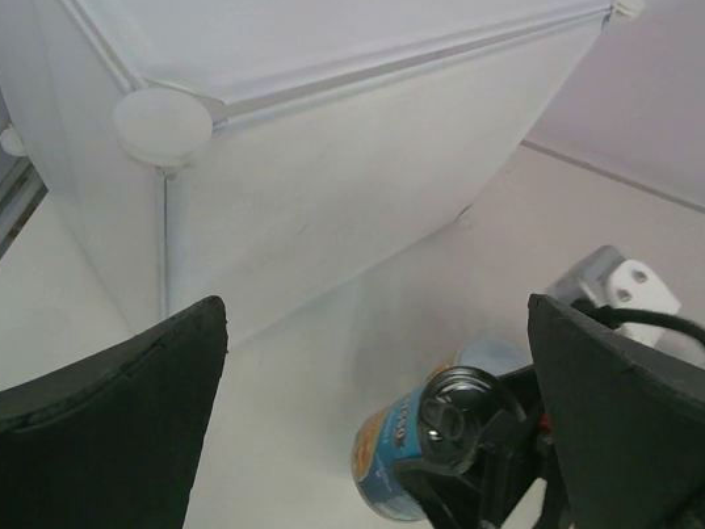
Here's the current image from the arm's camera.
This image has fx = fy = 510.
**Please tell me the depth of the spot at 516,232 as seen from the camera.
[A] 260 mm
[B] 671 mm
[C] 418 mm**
B

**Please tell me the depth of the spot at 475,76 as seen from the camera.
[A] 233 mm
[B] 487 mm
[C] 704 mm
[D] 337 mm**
D

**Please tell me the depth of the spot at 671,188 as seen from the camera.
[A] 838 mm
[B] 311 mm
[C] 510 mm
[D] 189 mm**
A

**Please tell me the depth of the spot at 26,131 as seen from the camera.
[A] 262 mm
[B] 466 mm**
B

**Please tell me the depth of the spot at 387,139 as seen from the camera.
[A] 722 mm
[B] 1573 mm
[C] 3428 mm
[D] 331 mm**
D

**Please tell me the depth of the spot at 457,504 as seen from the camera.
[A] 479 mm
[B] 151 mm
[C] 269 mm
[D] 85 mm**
C

